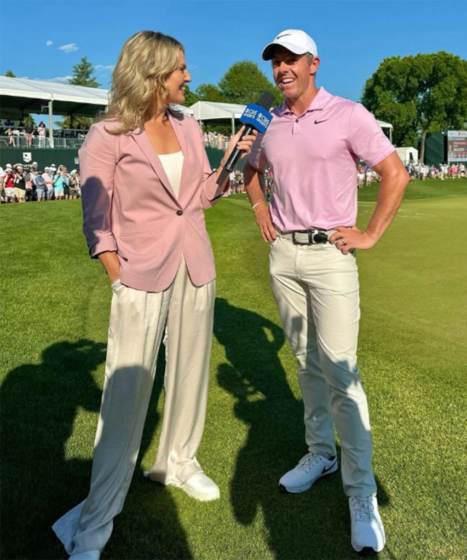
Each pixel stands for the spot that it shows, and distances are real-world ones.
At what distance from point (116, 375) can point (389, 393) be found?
8.97 ft

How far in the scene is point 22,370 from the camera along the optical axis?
16.9 ft

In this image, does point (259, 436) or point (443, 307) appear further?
point (443, 307)

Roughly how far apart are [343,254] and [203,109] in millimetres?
44053

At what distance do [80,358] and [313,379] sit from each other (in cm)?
293

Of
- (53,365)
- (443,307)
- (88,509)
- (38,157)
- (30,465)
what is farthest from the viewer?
(38,157)

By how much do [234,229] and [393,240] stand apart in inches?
153

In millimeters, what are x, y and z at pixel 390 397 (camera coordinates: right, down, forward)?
(1359, 1018, 4633)

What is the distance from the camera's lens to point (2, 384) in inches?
189

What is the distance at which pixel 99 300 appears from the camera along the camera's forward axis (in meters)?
7.73

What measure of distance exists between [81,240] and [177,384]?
29.2 ft

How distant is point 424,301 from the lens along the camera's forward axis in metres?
7.70

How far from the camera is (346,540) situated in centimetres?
295

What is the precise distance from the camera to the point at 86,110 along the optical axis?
3828 cm

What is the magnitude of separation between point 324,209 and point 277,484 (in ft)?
5.81

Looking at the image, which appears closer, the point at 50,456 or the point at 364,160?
the point at 364,160

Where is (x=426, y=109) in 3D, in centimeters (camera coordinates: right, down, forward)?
(2591, -2290, 7181)

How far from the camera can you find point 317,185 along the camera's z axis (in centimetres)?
315

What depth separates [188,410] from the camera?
11.1 ft

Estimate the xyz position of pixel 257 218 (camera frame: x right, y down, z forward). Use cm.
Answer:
(16, -43, 373)

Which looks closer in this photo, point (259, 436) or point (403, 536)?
point (403, 536)

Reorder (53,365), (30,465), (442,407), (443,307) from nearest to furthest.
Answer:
(30,465) → (442,407) → (53,365) → (443,307)

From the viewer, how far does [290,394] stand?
477cm
